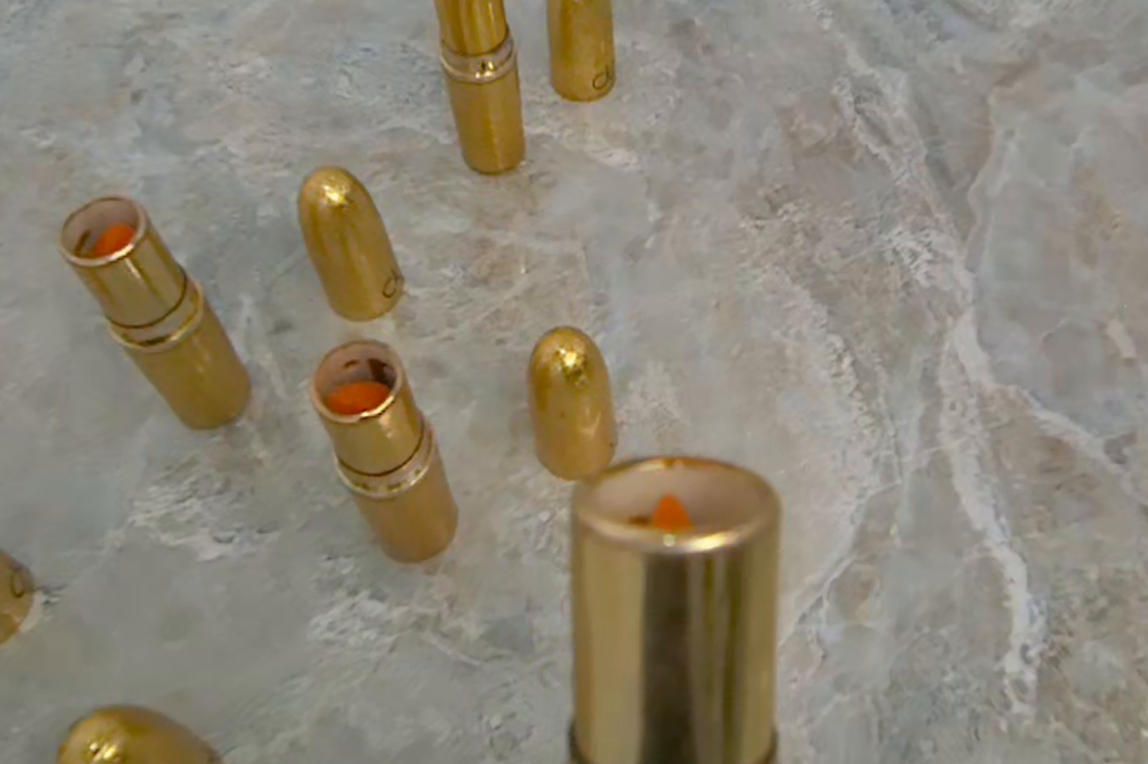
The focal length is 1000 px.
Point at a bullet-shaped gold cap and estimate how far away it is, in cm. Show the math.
Location: (342, 231)
Opposite edges: (318, 170), (376, 316)
Span in pixels = √((376 - 318)² + (316 - 170)²) = 157 px
True span ≈ 4.4 cm
Depth = focal length × true span / span in pixels = 1000 × 4.4 / 157 = 28.0 cm
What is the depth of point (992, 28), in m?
0.351
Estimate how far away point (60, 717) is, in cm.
23.5
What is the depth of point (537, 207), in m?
0.310
